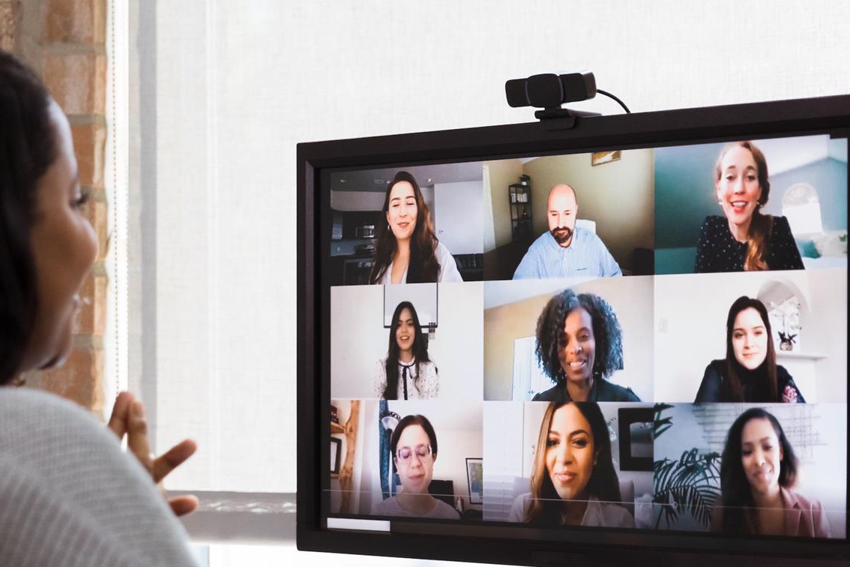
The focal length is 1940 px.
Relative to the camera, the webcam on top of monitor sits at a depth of 1.94 metres.
